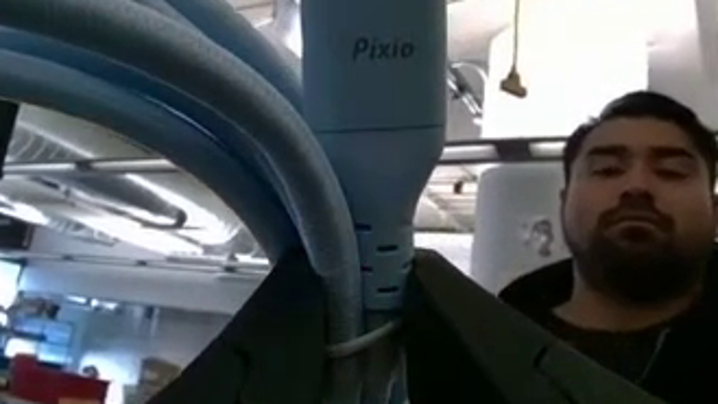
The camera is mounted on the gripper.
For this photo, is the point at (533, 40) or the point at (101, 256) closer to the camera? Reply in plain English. the point at (533, 40)
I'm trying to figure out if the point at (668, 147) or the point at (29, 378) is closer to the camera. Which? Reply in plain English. Should be the point at (668, 147).
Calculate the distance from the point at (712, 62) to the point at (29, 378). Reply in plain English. Close to 4.16 m.
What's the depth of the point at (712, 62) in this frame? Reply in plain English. It's 3.09 m away.
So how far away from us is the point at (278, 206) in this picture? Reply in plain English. Maybe 0.10 m.
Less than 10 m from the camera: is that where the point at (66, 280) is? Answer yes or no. Yes.
